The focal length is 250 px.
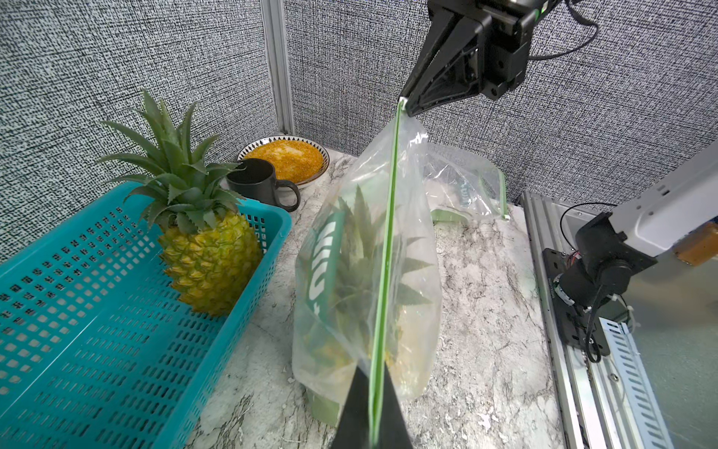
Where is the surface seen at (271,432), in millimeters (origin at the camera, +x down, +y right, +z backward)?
(214, -108, -280)

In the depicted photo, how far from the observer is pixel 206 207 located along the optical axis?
261 millimetres

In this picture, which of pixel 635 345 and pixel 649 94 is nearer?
pixel 635 345

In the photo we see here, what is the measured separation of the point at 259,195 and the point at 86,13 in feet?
0.986

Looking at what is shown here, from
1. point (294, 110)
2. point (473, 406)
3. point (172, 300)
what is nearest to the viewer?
point (473, 406)

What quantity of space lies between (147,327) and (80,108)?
30.5 cm

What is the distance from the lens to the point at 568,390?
1.151ft

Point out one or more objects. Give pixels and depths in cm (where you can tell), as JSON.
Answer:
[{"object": "pineapple", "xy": [361, 249]}, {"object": "teal basket", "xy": [96, 330], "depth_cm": 32.1}, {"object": "green zip strip", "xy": [388, 233]}]

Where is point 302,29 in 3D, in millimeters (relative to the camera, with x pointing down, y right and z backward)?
(-456, -158, -611)

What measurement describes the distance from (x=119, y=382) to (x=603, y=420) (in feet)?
2.001

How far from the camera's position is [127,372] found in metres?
0.296

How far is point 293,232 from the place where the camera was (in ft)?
1.565

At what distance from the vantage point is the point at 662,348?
41.4 cm

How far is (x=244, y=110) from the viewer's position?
627 mm

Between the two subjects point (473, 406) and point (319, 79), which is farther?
point (319, 79)

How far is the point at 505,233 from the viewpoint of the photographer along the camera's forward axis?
554 millimetres

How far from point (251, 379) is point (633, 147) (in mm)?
845

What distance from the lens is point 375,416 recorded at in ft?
0.218
